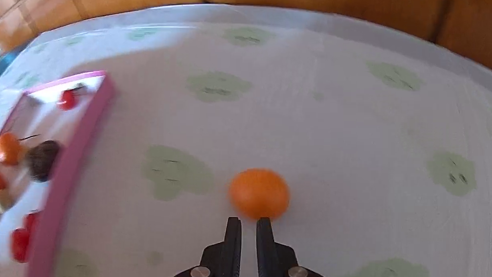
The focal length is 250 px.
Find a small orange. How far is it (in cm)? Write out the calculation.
Location: (258, 192)
Endpoints: (229, 194), (289, 194)
Apparent size = 289 - 229 = 60 px
Real size ~ 3.9 cm
Depth = focal length * real size / apparent size = 250 * 3.9 / 60 = 16.2 cm
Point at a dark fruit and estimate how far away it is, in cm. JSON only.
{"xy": [40, 158], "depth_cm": 17.4}
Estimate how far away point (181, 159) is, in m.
0.194
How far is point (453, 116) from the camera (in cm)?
19.0
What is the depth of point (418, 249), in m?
0.136
